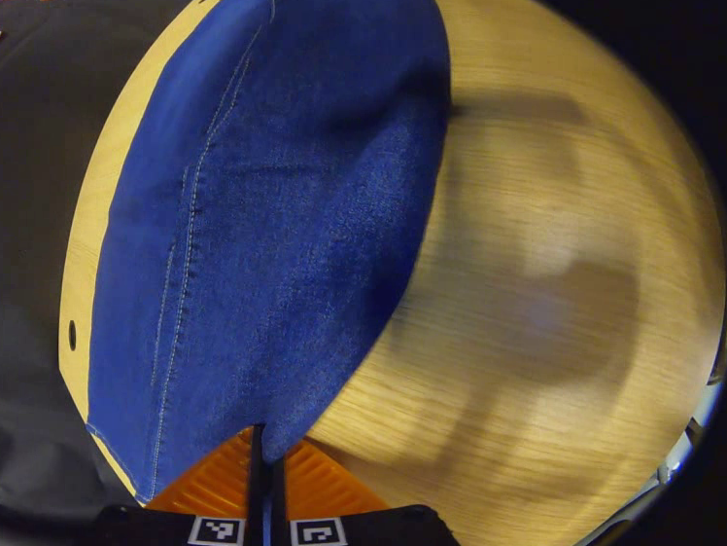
With the jeans @ (267, 218) as zero, what's the depth of the spot at (64, 341)? 215 mm
distance from camera to the spot at (359, 428)? 118 mm
Check whether the spot at (207, 259) lies at a greater depth than the spot at (337, 418). yep
Less than 570 mm from the camera: is that where the spot at (121, 217) is? yep
